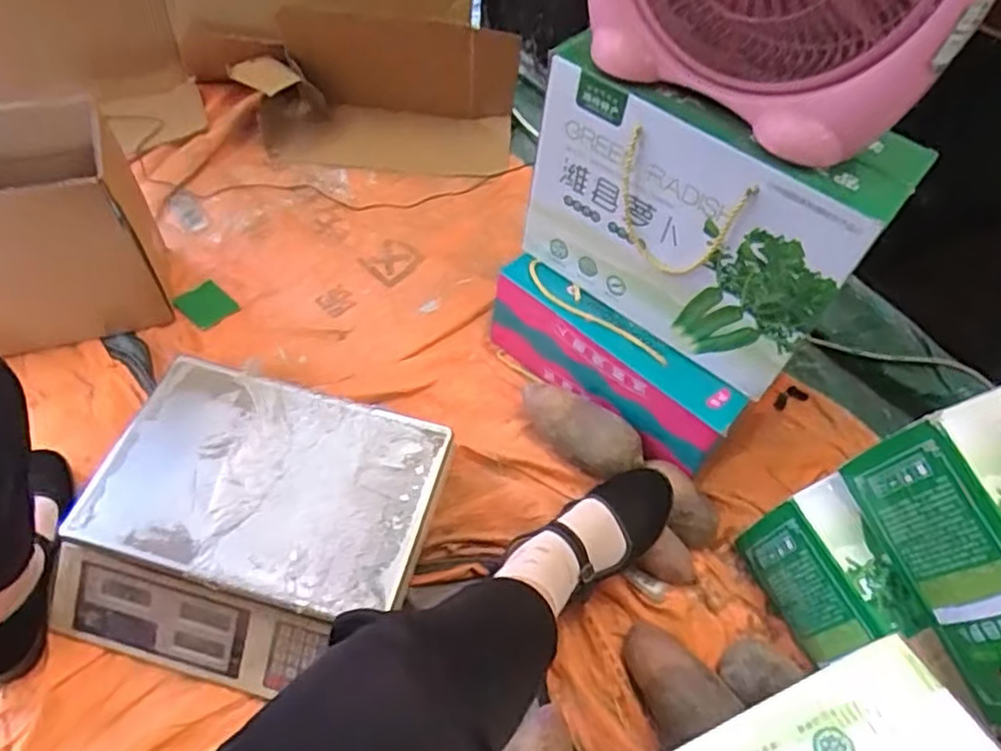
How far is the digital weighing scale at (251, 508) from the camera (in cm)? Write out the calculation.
Opposite edges: (77, 498), (407, 596)
True span ≈ 36.8 cm
Span in pixels = √((407 - 77)² + (596 - 498)²) = 344 px
Focal length ≈ 680 px
Distance from the camera = focal length · true span / span in pixels = 680 · 36.8 / 344 = 72.7 cm
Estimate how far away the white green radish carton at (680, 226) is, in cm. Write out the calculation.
Opposite edges: (549, 63), (859, 265)
True span ≈ 40.3 cm
Span in pixels = √((859 - 549)² + (265 - 63)²) = 370 px
Distance from the camera = focal length · true span / span in pixels = 680 · 40.3 / 370 = 74.1 cm
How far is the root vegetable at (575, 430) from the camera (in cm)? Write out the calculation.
Opposite edges: (521, 394), (642, 463)
True span ≈ 17.2 cm
Span in pixels = √((642 - 521)² + (463 - 394)²) = 139 px
Distance from the camera = focal length · true span / span in pixels = 680 · 17.2 / 139 = 84.1 cm
